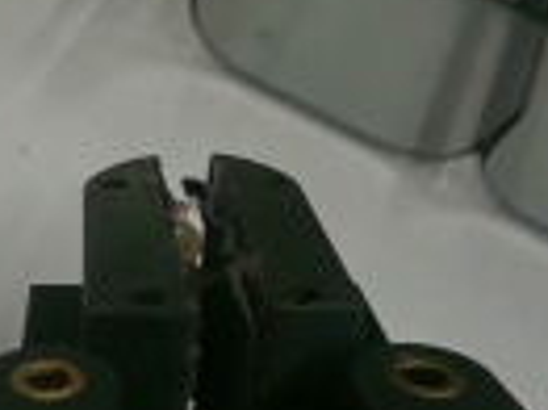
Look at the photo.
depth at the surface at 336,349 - 73 mm
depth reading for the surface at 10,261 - 149 mm
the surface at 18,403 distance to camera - 63 mm
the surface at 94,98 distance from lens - 170 mm
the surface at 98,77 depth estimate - 172 mm
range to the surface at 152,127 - 171 mm
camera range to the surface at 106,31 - 178 mm
